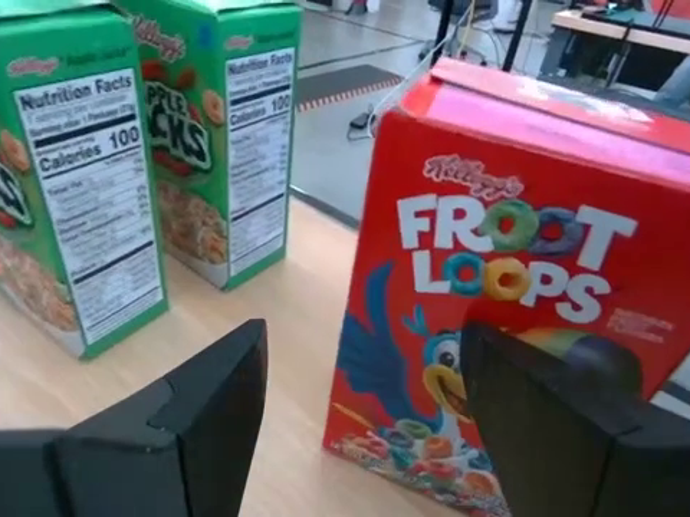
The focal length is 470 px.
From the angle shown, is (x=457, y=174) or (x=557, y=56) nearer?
(x=457, y=174)

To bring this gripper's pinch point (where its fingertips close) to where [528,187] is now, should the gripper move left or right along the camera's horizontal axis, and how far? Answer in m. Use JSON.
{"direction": "right", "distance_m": 0.030}

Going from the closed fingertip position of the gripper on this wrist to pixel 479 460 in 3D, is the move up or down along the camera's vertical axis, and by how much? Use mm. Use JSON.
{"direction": "down", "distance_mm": 40}

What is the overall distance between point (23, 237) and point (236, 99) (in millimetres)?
87

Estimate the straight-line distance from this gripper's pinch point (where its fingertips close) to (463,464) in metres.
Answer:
0.062

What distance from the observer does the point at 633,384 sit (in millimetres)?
104

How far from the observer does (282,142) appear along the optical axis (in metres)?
0.202

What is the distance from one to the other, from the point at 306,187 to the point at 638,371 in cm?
226.3

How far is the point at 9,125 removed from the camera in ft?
0.392

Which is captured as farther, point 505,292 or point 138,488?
point 505,292

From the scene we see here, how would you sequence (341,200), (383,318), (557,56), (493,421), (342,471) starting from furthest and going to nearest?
(557,56) → (341,200) → (342,471) → (383,318) → (493,421)

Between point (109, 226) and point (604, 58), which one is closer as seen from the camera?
point (109, 226)

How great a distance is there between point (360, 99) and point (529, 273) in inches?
137.76

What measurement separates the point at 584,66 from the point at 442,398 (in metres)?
2.815

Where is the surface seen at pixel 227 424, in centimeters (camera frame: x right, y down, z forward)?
(-1.9, 2.7, 7.5)

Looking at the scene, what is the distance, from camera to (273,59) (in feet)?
0.580

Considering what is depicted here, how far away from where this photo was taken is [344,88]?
3.482 meters

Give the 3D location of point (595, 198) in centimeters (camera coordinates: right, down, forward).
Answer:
(4.7, -1.1, 8.8)

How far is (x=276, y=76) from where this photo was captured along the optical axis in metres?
0.182

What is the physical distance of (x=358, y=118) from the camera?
3.106 meters

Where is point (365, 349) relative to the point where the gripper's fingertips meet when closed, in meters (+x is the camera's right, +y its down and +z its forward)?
(0.000, 0.006, 0.020)

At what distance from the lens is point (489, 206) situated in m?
0.096

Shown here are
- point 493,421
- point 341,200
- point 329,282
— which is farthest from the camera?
point 341,200

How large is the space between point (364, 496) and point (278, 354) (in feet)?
0.217

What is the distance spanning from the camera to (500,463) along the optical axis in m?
0.088

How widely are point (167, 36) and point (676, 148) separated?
159mm

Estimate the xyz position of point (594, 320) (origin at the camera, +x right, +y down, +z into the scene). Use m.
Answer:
(0.053, 0.013, 0.101)
